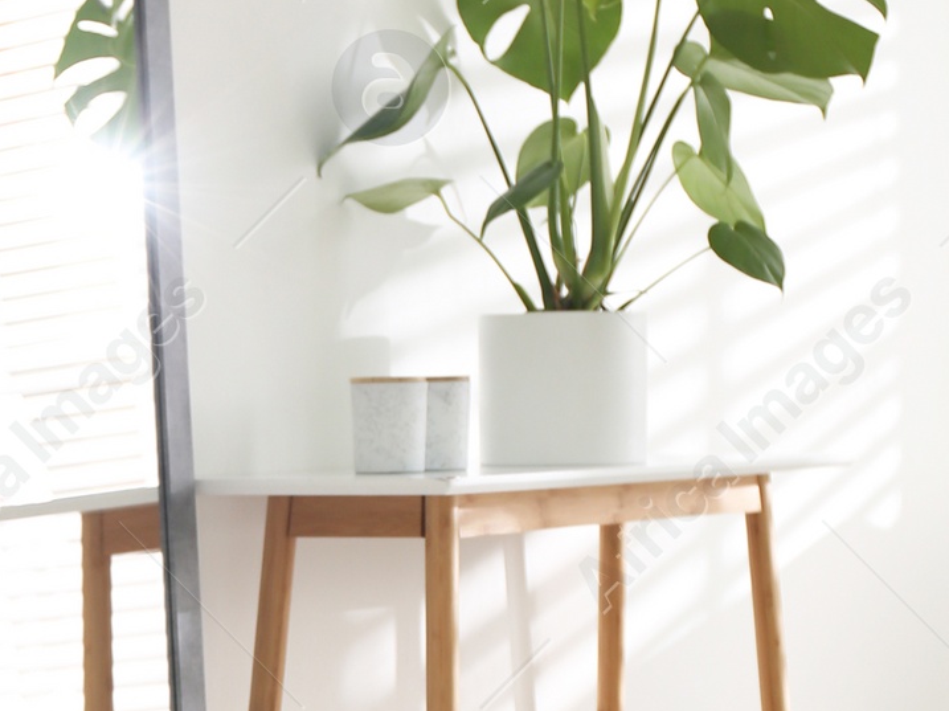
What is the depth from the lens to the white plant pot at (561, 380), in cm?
343.2
